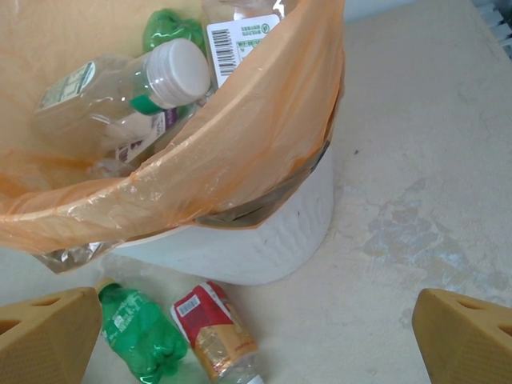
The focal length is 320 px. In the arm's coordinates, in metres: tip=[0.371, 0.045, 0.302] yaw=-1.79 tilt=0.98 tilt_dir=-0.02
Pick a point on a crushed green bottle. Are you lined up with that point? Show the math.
Crushed green bottle: pixel (166, 27)
Spot straight below the gripper: (335, 341)
Gap right in the image ≈ -0.105 m
Gap up in the image ≈ 0.252 m
Image right, in the arm's axes = (cos(yaw), sin(yaw)) = (cos(-1.79), sin(-1.79)) = (-0.217, -0.976)
Image up, in the arm's axes = (-sin(yaw), cos(yaw)) = (0.976, -0.217)
Move = gap right * image right + gap up * image up = -0.105 * (-0.217, -0.976) + 0.252 * (0.976, -0.217) = (0.269, 0.048) m
Goal = tip + move = (0.371, 0.045) + (0.269, 0.048) = (0.640, 0.093) m
Distance to move = sqrt(0.269^2 + 0.048^2) = 0.273 m
Lined up (within 0.02 m)? 0.273 >= 0.02, so no
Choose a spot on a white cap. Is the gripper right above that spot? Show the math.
White cap: pixel (177, 66)
Spot straight below the gripper: (335, 341)
Gap right in the image ≈ -0.061 m
Gap up in the image ≈ 0.149 m
Image right, in the arm's axes = (cos(yaw), sin(yaw)) = (cos(-1.79), sin(-1.79)) = (-0.217, -0.976)
Image up, in the arm's axes = (-sin(yaw), cos(yaw)) = (0.976, -0.217)
Move = gap right * image right + gap up * image up = -0.061 * (-0.217, -0.976) + 0.149 * (0.976, -0.217) = (0.159, 0.027) m
Goal = tip + move = (0.371, 0.045) + (0.159, 0.027) = (0.530, 0.072) m
Distance to move = sqrt(0.159^2 + 0.027^2) = 0.161 m
Lined up (within 0.02 m)? 0.161 >= 0.02, so no
